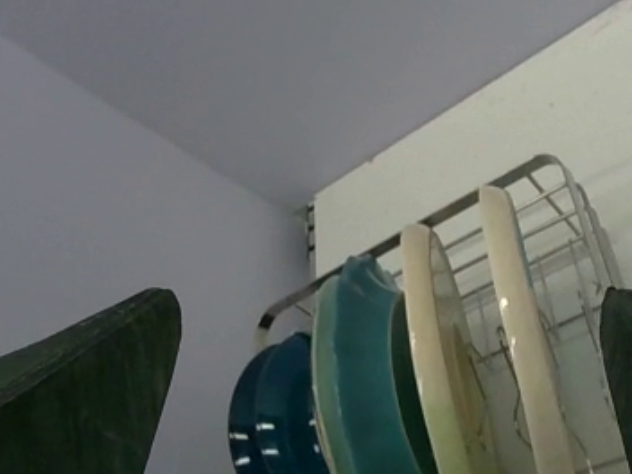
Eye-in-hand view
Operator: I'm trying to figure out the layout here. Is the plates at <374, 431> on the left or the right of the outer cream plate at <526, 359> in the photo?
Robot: Left
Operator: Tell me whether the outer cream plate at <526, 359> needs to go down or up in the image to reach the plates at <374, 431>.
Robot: Down
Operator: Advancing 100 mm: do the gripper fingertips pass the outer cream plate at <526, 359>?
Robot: Yes
